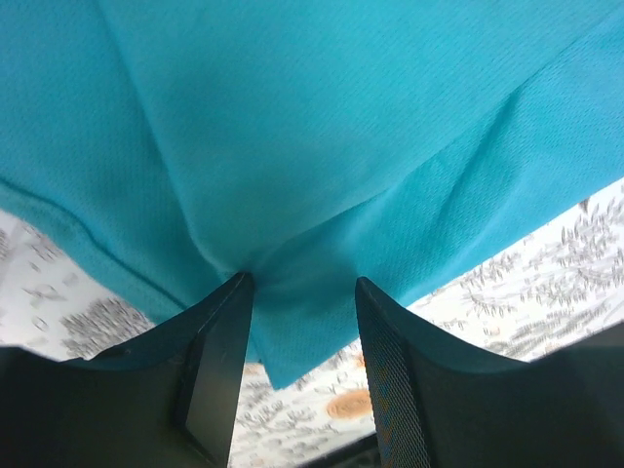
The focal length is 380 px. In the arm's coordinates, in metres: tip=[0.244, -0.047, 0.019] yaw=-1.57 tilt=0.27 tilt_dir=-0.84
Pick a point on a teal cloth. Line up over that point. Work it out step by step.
Teal cloth: at (306, 145)
Where the gripper would land: (300, 282)
Offset right in the image ≈ 0.002 m
Offset up in the image ≈ 0.057 m
Image right, in the arm's axes = (cos(yaw), sin(yaw)) = (cos(-1.57), sin(-1.57)) = (0.001, -1.000)
Image up, in the arm's axes = (-sin(yaw), cos(yaw)) = (1.000, 0.001)
Move = offset right * image right + offset up * image up = 0.002 * (0.001, -1.000) + 0.057 * (1.000, 0.001) = (0.057, -0.002) m
Goal = tip + move = (0.244, -0.047) + (0.057, -0.002) = (0.301, -0.049) m
Length of the move = sqrt(0.057^2 + (-0.002)^2) = 0.057 m
Lined up before moving (within 0.02 m)? 0.057 >= 0.02, so no
